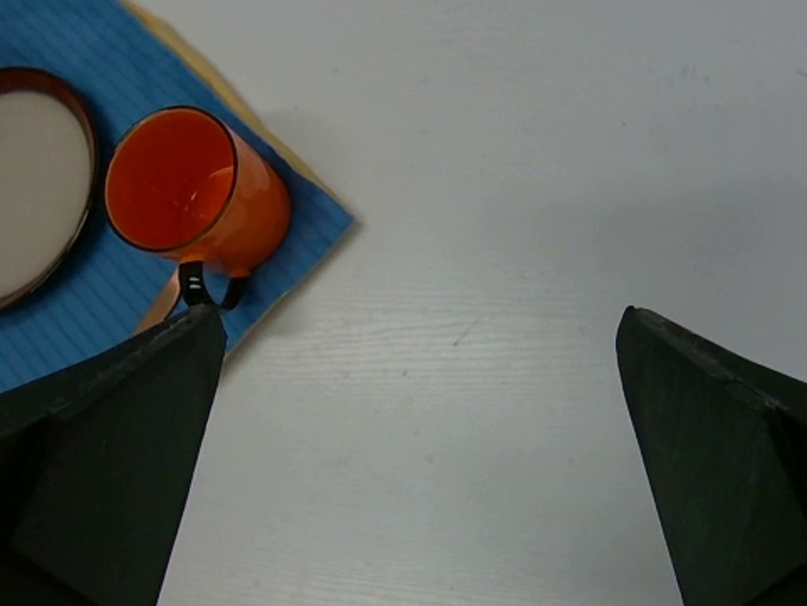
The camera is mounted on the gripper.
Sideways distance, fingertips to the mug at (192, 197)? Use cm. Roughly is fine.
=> left 15 cm
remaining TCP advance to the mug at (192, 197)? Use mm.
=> 226 mm
